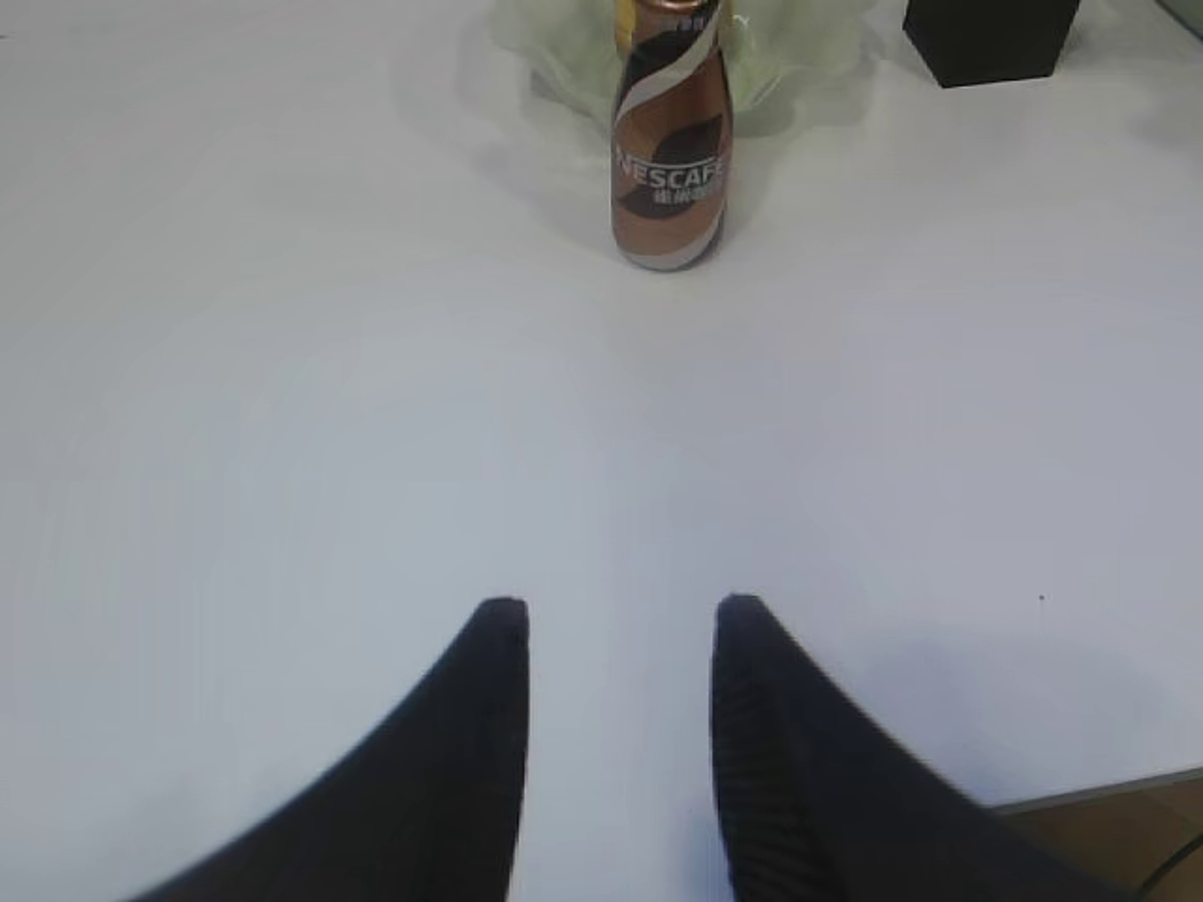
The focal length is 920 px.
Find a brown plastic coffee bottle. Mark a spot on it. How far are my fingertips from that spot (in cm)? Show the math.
Where the fingertips would meet: pixel (620, 664), depth ≈ 12.0 cm
Brown plastic coffee bottle: pixel (670, 170), depth ≈ 42.0 cm
Ahead = object depth − fingertip depth = 42.0 − 12.0 = 30.0 cm
Right of the fingertips ≈ 2.8 cm
Down from the fingertips ≈ -14.6 cm
Distance = √(ahead² + right² + down²) = √(30.0² + 2.8² + (-14.6)²) = 33.5 cm
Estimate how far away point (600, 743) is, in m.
0.33
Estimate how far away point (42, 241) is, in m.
0.49
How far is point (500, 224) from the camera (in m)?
0.50
